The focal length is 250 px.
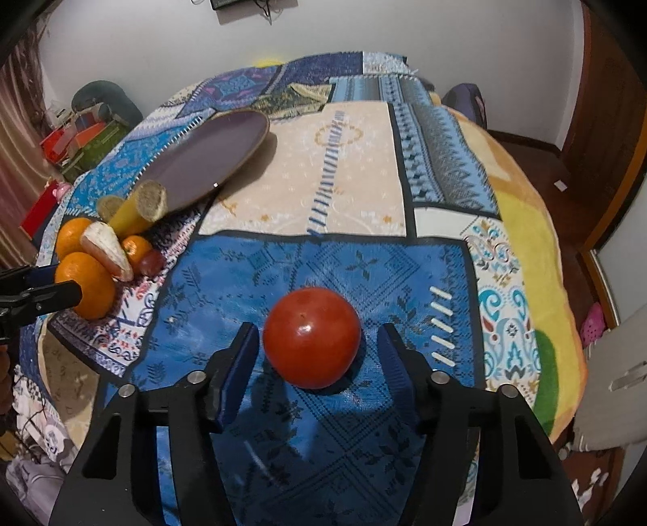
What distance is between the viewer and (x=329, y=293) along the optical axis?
0.382 ft

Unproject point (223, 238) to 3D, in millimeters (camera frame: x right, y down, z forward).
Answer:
(-70, -22, 180)

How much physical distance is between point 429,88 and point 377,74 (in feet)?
0.85

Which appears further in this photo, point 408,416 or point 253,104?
point 253,104

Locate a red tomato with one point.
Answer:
(311, 354)

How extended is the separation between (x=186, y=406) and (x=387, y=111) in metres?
0.34

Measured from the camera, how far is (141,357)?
5.00 inches

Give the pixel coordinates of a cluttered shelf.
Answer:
(81, 137)

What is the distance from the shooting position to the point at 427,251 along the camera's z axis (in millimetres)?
150

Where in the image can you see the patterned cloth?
(344, 161)

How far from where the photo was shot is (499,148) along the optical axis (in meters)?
0.24

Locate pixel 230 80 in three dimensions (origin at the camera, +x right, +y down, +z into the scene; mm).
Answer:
(-217, -476, 476)

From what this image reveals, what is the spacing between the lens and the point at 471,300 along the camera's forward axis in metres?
0.13

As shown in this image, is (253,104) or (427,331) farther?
(253,104)

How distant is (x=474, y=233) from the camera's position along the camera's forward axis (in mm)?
152

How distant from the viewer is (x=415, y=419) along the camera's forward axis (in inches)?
2.39

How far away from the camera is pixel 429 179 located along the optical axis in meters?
0.19

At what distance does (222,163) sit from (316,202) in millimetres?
131

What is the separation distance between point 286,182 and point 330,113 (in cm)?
14.9

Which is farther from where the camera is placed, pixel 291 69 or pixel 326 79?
pixel 291 69

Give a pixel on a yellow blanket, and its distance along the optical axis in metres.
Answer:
[521,226], 0.162 metres
